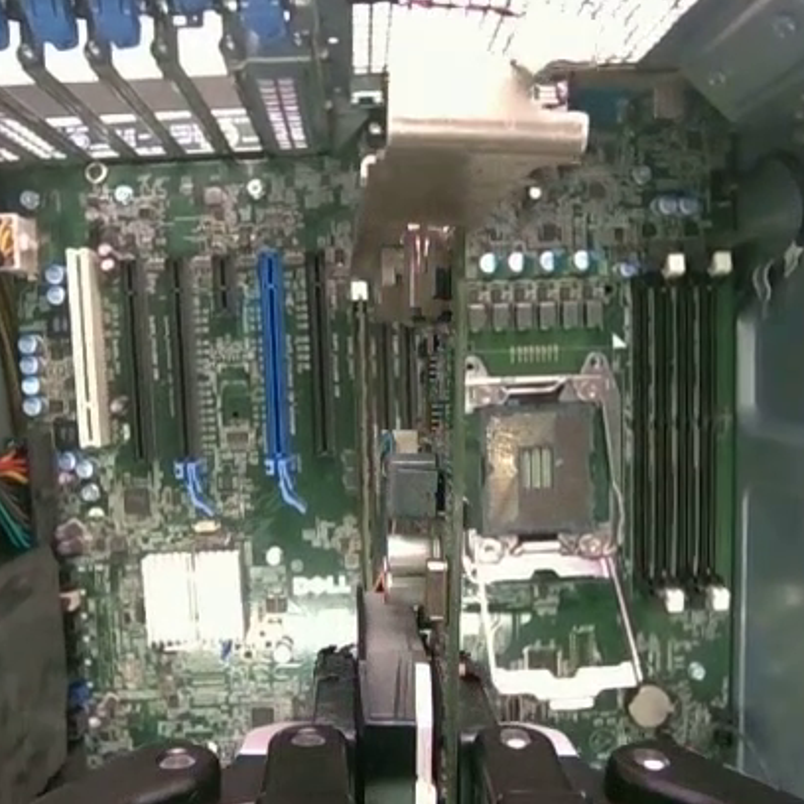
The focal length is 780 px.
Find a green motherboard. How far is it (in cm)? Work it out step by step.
Pixel: (217, 566)
Endpoints: (60, 475), (731, 413)
Span in the image = √((731 - 60)² + (475 - 413)²) = 674 px
Physical span ≈ 30.3 cm
Depth = focal length · physical span / span in the image = 780 · 30.3 / 674 = 35.1 cm
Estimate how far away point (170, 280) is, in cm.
34.1
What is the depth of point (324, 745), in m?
0.104
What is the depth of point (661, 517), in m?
0.351
